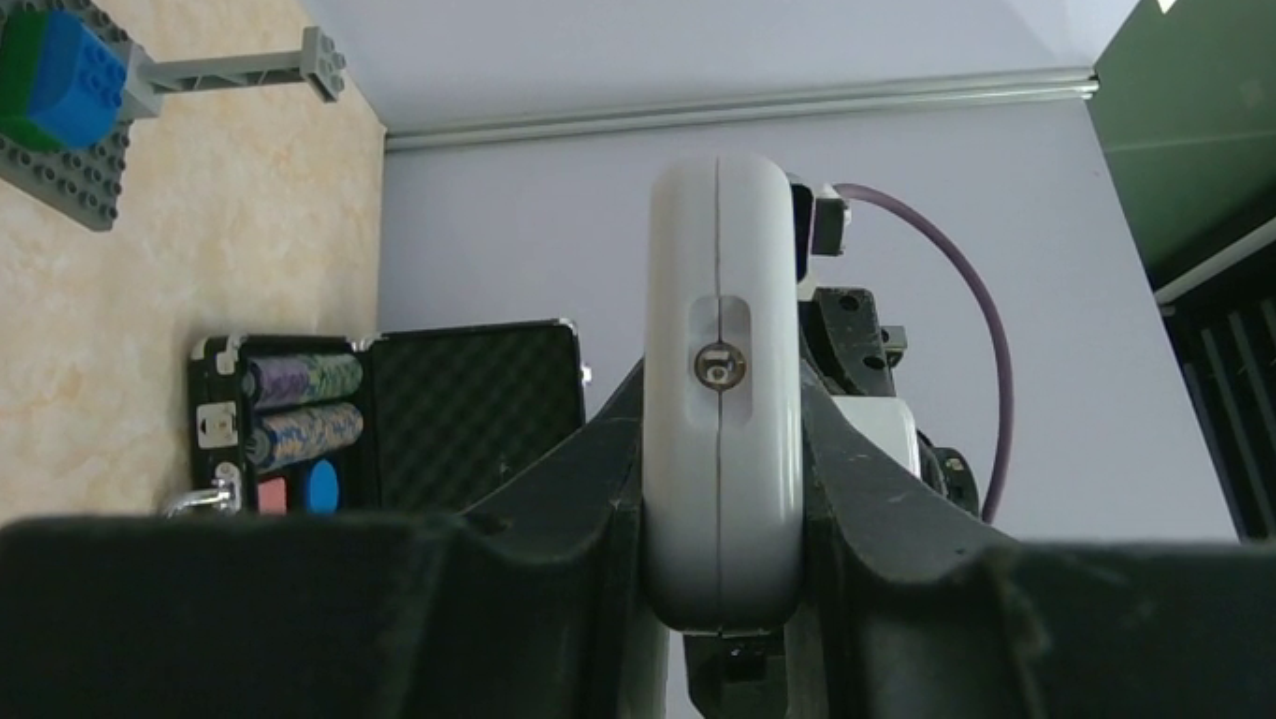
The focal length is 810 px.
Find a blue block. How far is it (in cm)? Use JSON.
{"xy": [79, 81], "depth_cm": 39.8}
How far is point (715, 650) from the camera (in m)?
0.351
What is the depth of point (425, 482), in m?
0.769
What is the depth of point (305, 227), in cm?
74.5
